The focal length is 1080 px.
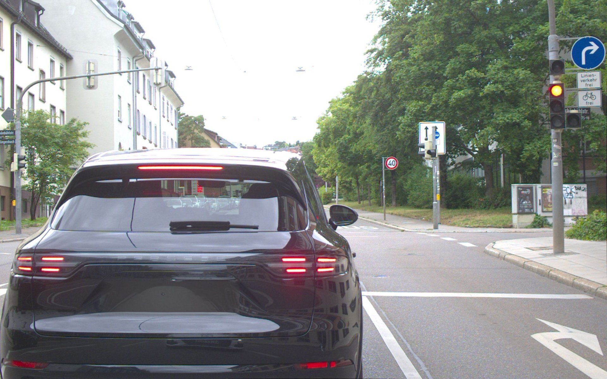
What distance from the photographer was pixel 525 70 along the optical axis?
131 ft

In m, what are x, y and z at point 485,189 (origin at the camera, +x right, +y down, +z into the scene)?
(9.26, 0.21, 54.62)

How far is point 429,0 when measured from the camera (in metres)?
46.3

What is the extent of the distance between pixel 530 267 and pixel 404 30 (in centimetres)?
3682

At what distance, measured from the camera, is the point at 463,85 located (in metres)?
41.8

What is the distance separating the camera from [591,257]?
61.1ft

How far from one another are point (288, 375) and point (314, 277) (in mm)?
500

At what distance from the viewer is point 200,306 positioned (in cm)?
535

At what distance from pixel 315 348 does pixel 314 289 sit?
1.01 ft

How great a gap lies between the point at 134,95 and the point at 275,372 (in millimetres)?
68871

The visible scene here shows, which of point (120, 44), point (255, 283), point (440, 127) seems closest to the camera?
point (255, 283)

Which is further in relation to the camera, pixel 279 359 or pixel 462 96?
pixel 462 96

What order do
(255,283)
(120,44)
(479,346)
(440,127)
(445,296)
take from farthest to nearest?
(120,44), (440,127), (445,296), (479,346), (255,283)

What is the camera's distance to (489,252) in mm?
22065

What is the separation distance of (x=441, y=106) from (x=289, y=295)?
38378 millimetres

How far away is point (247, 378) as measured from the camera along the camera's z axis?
5250 mm

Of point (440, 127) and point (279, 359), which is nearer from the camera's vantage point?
point (279, 359)

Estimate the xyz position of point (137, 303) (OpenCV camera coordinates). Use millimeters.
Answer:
(-796, 568, 5265)

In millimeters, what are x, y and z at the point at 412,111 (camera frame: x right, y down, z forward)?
(5285, -3534, 51827)

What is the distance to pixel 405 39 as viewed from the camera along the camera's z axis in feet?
167

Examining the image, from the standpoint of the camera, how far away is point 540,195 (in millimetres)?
36566

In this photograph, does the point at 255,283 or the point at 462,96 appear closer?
the point at 255,283

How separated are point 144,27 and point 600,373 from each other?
73816mm
